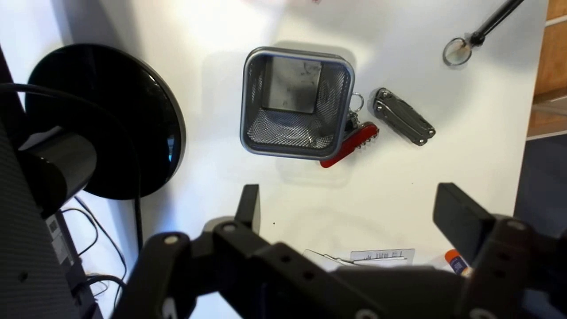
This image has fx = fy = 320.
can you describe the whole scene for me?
a white tabletop is seen from above, with a square mesh container near the middle and a red pocket knife and a grey multi-tool beside it. a round black base and some cables are on the left, and a key ring on a black strap or handle is at the upper right. dark gripper parts cover much of the bottom, with a bit of paper and an orange-and-blue item peeking out behind them.
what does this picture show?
it's a view from above of a white desk with a metal mesh holder, a couple of folding pocket tools and part of a black gripper.
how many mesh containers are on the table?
just one
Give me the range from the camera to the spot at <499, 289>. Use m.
around 0.078 m
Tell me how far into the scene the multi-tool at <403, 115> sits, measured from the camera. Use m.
around 0.420 m
